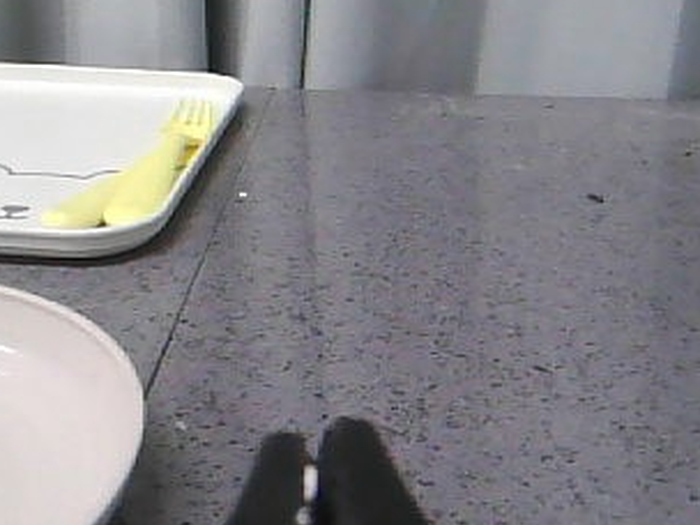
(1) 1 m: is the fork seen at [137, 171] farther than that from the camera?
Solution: No.
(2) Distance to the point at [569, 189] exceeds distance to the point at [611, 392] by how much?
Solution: 0.183 m.
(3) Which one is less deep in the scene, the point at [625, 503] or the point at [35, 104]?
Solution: The point at [625, 503].
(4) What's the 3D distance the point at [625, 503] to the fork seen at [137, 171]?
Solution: 0.282 m.
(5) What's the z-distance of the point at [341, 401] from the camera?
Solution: 0.349 m.
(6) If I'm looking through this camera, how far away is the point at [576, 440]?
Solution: 0.332 m.
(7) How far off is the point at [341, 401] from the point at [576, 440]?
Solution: 0.070 m.
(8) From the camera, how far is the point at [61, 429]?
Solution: 0.313 m.
